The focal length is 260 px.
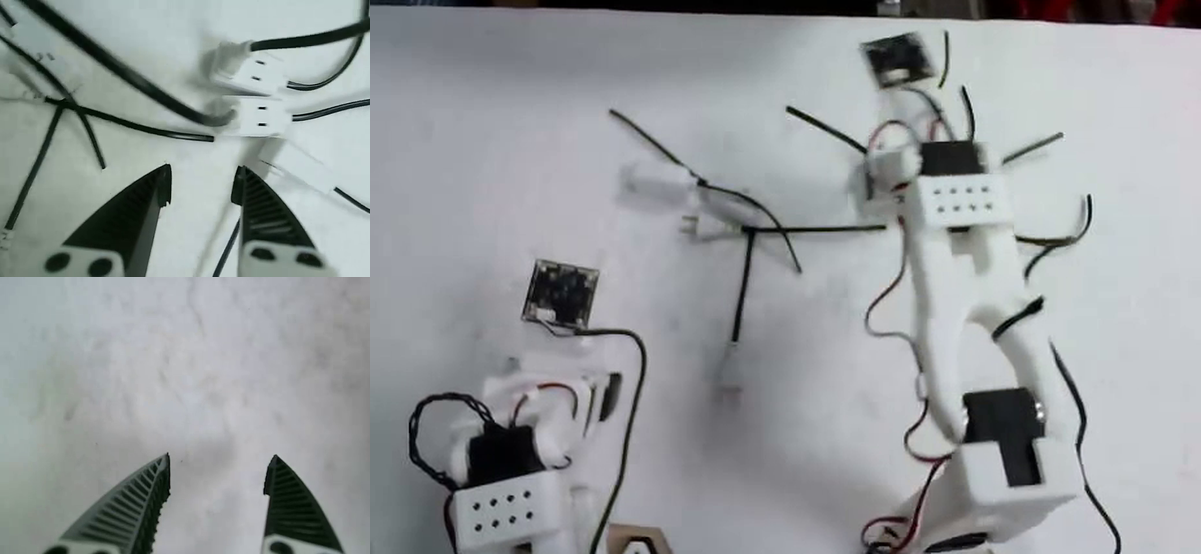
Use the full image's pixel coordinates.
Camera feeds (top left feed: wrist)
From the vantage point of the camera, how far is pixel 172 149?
7.88 inches

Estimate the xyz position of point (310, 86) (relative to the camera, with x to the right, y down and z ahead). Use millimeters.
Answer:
(90, -39, 196)

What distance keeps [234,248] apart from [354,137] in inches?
5.10

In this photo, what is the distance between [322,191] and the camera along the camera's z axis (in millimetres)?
185

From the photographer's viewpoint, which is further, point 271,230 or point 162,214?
point 162,214

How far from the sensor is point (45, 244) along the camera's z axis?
0.198 meters

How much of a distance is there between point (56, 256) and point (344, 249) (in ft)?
0.729

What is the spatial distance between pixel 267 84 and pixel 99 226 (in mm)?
143

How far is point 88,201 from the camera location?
0.198 metres

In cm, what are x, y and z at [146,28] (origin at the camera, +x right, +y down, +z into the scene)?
(-3.3, -8.2, 19.5)

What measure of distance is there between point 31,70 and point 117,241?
15.8 cm

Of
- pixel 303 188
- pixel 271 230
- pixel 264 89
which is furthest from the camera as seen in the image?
pixel 303 188

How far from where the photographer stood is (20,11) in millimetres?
189

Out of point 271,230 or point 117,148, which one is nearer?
point 271,230

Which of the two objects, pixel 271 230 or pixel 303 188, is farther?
pixel 303 188

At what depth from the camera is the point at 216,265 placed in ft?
0.678

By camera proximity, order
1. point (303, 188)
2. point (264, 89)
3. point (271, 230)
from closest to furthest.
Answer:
point (271, 230) → point (264, 89) → point (303, 188)

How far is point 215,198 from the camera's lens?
0.204 metres

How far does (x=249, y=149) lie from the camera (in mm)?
204

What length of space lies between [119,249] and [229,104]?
127 millimetres

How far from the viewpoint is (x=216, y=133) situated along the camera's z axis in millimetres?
202

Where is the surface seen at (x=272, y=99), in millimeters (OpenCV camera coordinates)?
(58, -28, 184)

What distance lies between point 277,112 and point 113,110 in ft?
0.394
